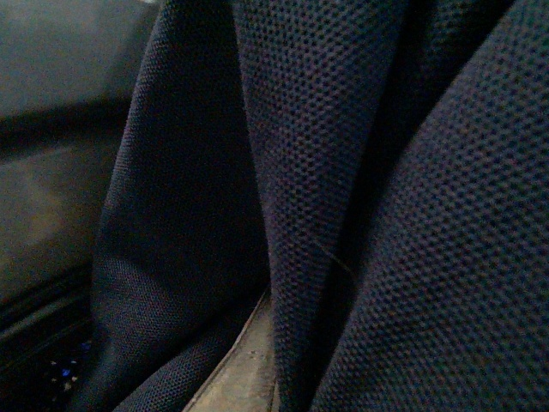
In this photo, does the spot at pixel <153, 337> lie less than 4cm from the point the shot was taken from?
No

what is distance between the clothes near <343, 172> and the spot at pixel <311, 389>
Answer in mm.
Close to 42mm.

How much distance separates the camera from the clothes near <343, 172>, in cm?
Depth: 5.6cm.

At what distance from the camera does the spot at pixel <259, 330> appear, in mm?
Estimated at 70mm.

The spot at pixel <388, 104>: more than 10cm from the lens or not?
No

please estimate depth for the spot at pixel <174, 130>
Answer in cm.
Roughly 7.4cm.

